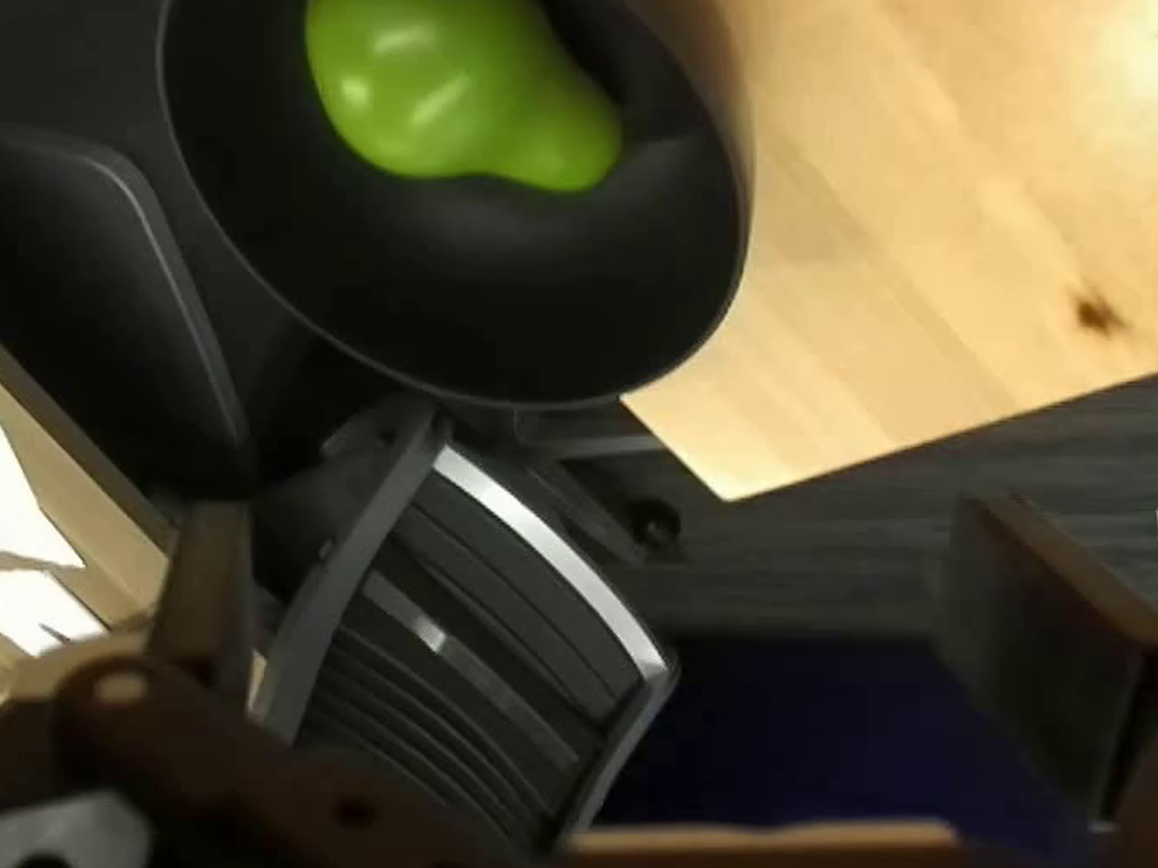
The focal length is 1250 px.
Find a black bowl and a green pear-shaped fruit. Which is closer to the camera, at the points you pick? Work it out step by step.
Black bowl: at (526, 297), depth ≈ 40.5 cm
Green pear-shaped fruit: at (458, 91), depth ≈ 33.3 cm
Comparison: 33.3 < 40.5
Answer: green pear-shaped fruit
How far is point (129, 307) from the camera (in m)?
1.346
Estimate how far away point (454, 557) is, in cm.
137.2
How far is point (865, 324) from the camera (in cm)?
39.7
